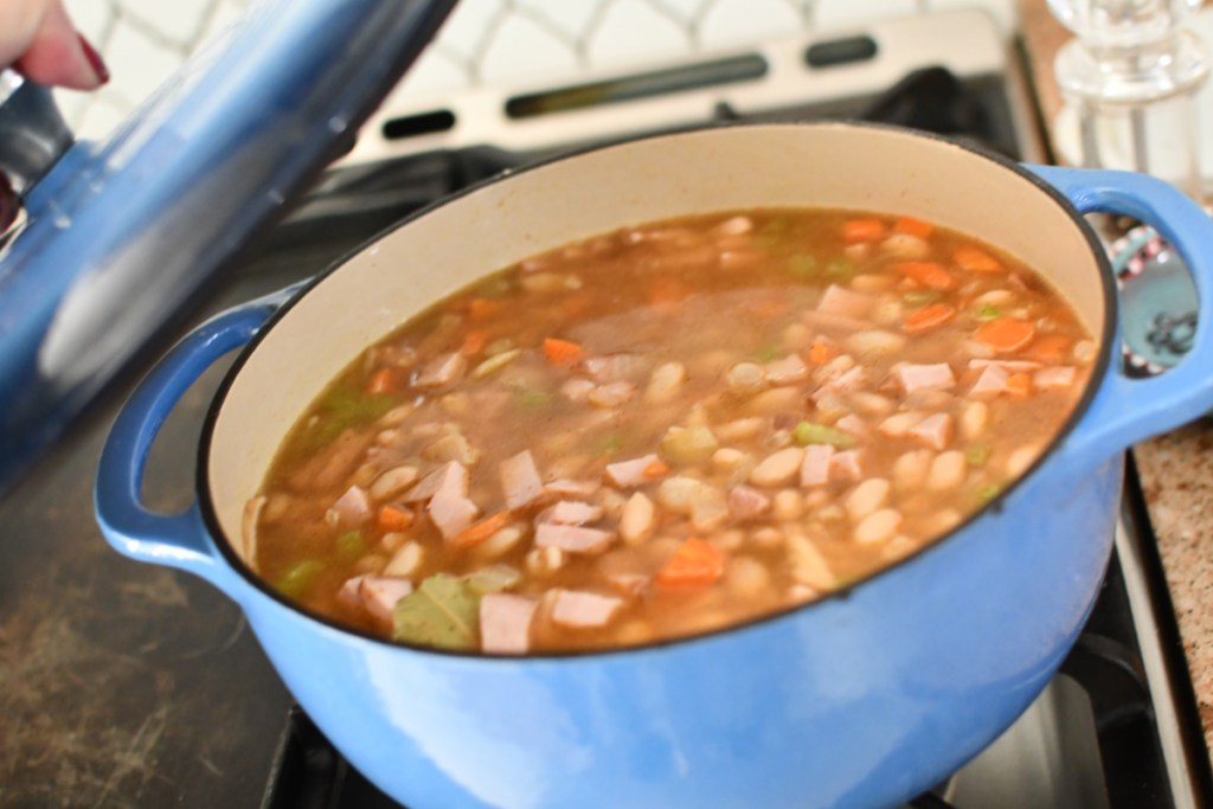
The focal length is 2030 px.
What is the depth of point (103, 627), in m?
0.728
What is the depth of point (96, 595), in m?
0.745
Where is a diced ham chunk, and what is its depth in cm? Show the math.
Pixel: (571, 538)
Opposite edges: (536, 535), (611, 541)
Apparent span = sqrt((611 - 536)^2 + (541 - 535)^2) = 75 px
True span: about 2.1 cm
Distance = focal length * true span / apparent span = 2030 * 2.1 / 75 = 56.8 cm
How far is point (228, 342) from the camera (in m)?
0.632
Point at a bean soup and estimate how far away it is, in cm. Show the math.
Pixel: (669, 434)
Opposite edges: (251, 537), (1082, 331)
Apparent span = sqrt((1082 - 251)^2 + (537 - 331)^2) = 856 px
True span: about 25.7 cm
Distance = focal length * true span / apparent span = 2030 * 25.7 / 856 = 60.9 cm
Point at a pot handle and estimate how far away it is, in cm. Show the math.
Pixel: (140, 440)
Opposite edges: (138, 558), (207, 320)
Apparent span = sqrt((207 - 138)^2 + (558 - 320)^2) = 248 px
True span: about 7.0 cm
Distance = focal length * true span / apparent span = 2030 * 7.0 / 248 = 57.3 cm
